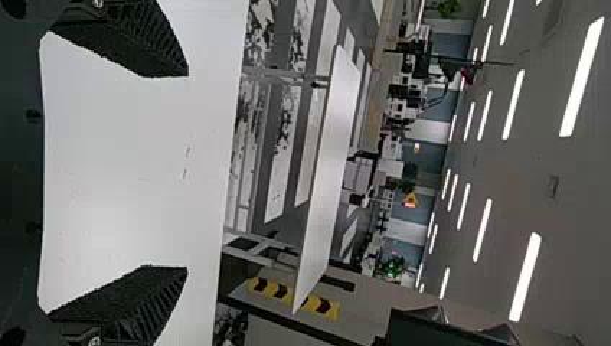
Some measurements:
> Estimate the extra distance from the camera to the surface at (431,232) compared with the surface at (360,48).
about 21.4 ft
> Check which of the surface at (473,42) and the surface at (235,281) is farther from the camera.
the surface at (473,42)
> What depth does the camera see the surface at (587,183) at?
about 9.6 ft
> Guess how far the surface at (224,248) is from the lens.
about 5.6 ft
